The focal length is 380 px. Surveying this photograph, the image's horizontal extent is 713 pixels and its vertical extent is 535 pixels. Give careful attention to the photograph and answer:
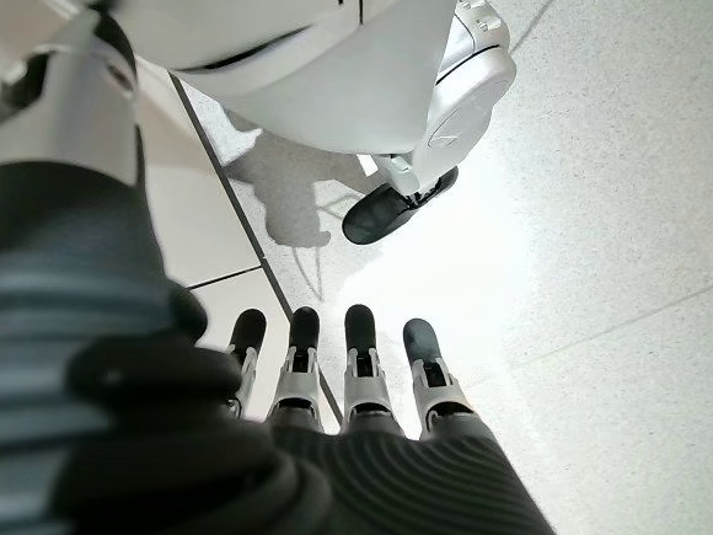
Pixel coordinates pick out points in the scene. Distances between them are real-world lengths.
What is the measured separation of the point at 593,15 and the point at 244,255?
57.8 centimetres

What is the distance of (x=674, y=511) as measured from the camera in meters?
0.595

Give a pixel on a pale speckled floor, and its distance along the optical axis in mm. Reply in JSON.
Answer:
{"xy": [615, 217], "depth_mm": 575}

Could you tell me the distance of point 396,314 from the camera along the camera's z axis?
1.944 feet

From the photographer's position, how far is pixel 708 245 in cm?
57.2

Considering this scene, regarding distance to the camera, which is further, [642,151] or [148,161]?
[642,151]

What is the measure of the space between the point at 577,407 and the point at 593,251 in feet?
0.718

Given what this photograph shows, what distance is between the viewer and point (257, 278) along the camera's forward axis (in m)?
0.511

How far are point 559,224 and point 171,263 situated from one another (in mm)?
516

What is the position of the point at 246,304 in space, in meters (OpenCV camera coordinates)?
(-0.129, 0.043, 0.440)

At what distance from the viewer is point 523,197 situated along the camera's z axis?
57.7 centimetres

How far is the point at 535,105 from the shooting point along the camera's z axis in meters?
0.566

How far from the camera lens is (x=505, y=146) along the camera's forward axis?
572 mm

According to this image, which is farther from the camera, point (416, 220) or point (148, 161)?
point (416, 220)

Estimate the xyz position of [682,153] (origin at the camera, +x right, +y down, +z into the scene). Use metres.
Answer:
(0.433, -0.156, 0.564)

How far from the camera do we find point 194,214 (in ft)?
1.372

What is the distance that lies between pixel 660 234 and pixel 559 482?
0.369m
